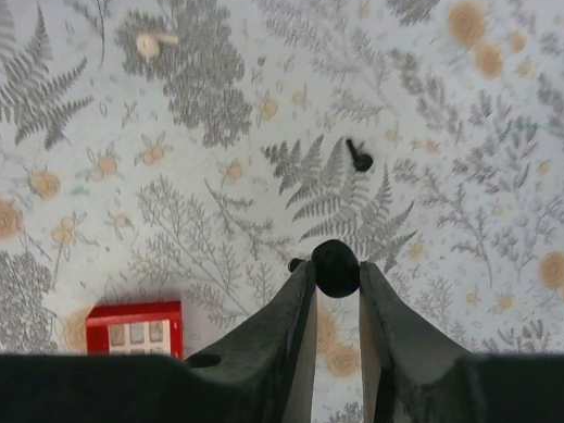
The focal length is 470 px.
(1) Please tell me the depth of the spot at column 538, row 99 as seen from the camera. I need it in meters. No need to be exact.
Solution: 0.44 m from the camera.
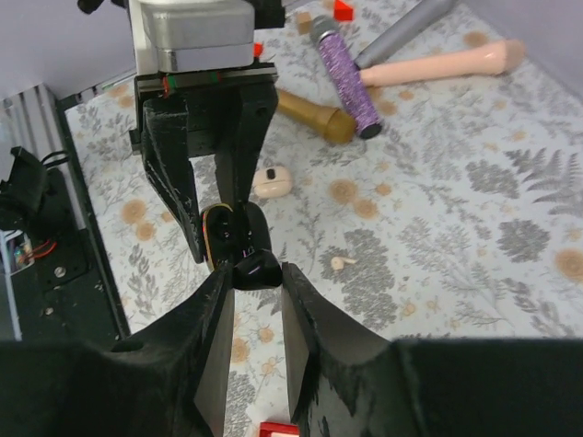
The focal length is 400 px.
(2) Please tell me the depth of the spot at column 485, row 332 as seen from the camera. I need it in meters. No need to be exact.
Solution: 0.47 m from the camera.
